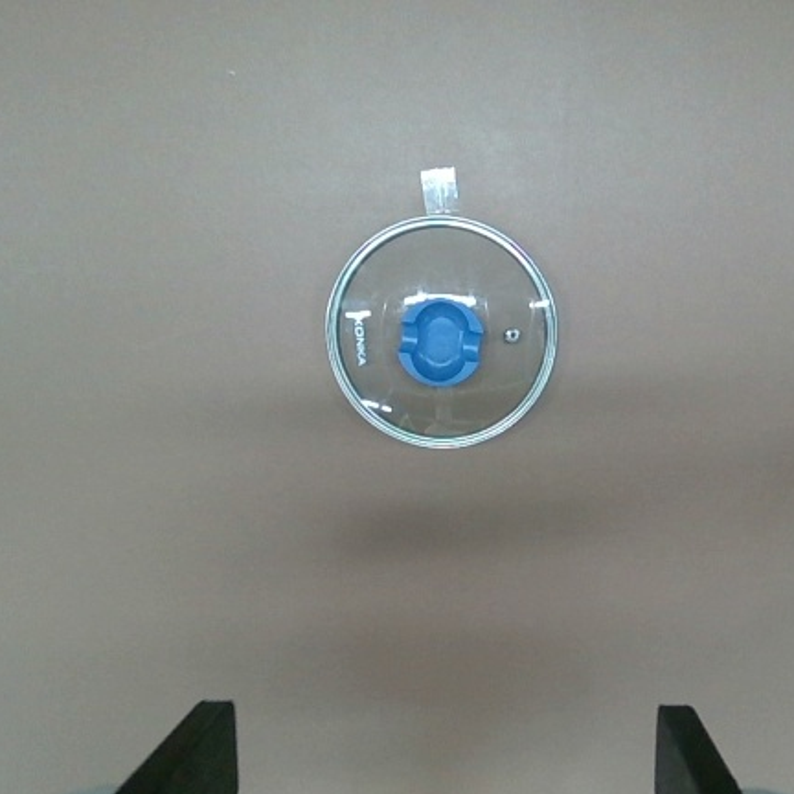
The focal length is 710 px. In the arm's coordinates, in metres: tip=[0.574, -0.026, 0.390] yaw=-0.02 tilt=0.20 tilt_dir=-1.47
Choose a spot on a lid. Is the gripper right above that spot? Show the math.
Lid: pixel (443, 333)
Going straight down, the gripper lands at: (466, 384)
Error right in the image ≈ -0.014 m
Error up in the image ≈ 0.045 m
Image right, in the arm's axes = (cos(yaw), sin(yaw)) = (cos(-0.02), sin(-0.02)) = (1.000, -0.020)
Image up, in the arm's axes = (-sin(yaw), cos(yaw)) = (0.020, 1.000)
Move = error right * image right + error up * image up = -0.014 * (1.000, -0.020) + 0.045 * (0.020, 1.000) = (-0.013, 0.045) m
New position = tip + move = (0.574, -0.026) + (-0.013, 0.045) = (0.561, 0.019) m
Length of the move = sqrt((-0.013)^2 + 0.045^2) = 0.047 m
Lined up (within 0.02 m)? 0.047 >= 0.02, so no
